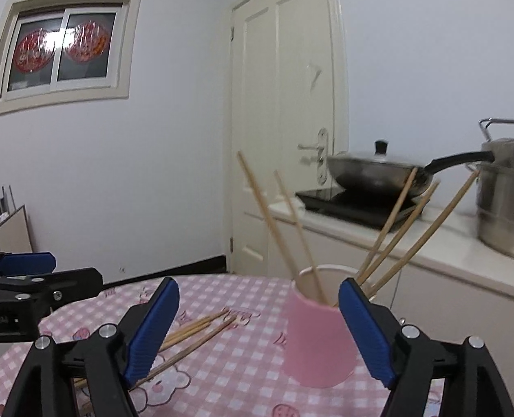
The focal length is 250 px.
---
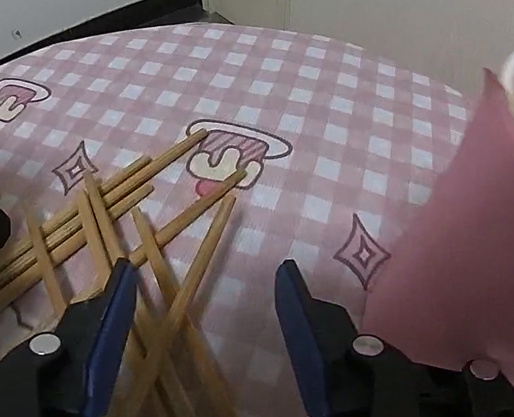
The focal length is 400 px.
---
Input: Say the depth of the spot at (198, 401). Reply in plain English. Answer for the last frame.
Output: Its depth is about 130 mm.
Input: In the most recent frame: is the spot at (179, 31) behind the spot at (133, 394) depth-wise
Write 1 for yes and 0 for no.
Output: 1
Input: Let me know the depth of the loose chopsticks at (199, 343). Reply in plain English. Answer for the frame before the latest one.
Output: Somewhere near 268 mm.
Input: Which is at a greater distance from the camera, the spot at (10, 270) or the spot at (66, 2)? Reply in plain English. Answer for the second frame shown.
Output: The spot at (66, 2) is the farther one.
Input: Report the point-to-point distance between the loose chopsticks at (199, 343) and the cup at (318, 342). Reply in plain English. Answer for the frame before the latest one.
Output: Somewhere around 154 mm.
